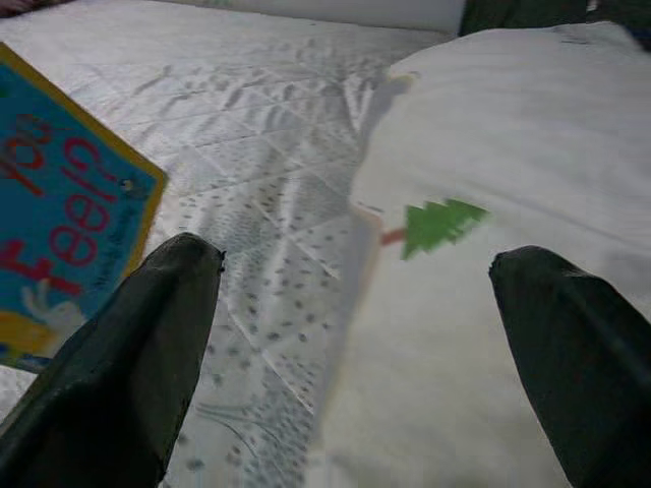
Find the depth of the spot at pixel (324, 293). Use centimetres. ~34.5 centimetres
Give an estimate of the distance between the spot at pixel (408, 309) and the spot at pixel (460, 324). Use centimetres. ~2.6 centimetres
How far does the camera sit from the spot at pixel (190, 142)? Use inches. ~21.2 inches
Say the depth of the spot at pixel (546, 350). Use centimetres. ~8.1 centimetres
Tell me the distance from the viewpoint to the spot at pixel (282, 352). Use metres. ~0.292 metres
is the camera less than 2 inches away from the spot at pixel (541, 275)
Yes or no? no
